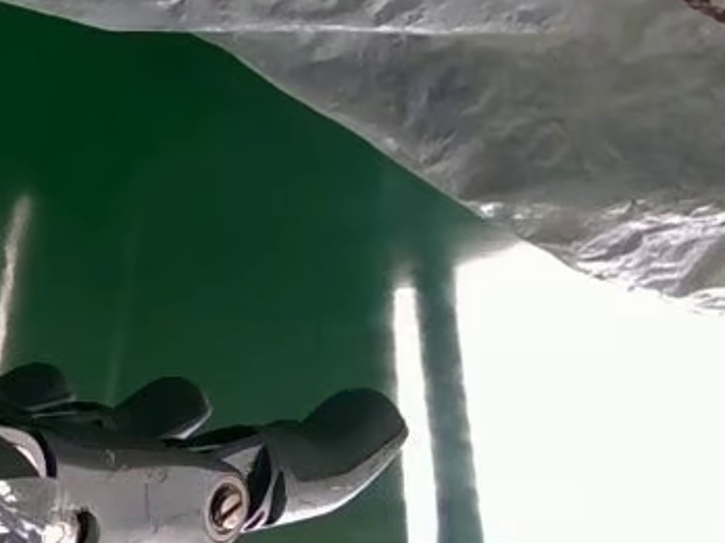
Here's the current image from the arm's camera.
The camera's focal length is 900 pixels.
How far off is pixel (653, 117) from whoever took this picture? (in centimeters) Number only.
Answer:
19.0
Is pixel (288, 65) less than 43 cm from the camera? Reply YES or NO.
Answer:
YES.
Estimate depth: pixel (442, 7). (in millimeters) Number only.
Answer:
158
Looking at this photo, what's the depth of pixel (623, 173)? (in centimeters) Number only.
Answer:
19.5
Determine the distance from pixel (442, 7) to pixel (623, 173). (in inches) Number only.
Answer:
2.3
